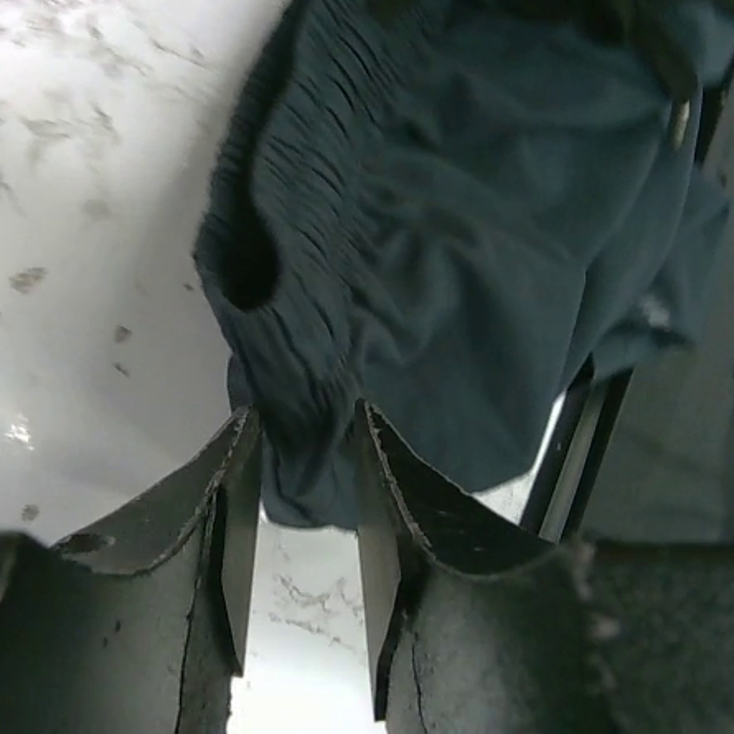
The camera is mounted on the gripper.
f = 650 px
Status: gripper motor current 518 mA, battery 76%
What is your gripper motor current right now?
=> My gripper motor current is 518 mA.
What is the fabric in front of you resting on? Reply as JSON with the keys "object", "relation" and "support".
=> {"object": "dark fabric", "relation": "on", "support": "white marbled surface"}
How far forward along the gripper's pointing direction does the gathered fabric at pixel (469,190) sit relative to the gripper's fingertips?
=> About 11.9 centimeters
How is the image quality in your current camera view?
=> The image is somewhat soft and grainy, with the pale surface bright and the cloth and gripper fairly dark.
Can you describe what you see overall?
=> A dark bluish-grey piece of cloth with a gathered, elastic-looking band lies on a pale surface with marble-like markings. Two dark gripper fingers reach in from the bottom, with their tips at the lower end of the band. On the right there is a dark-edged strip beside a grey area.
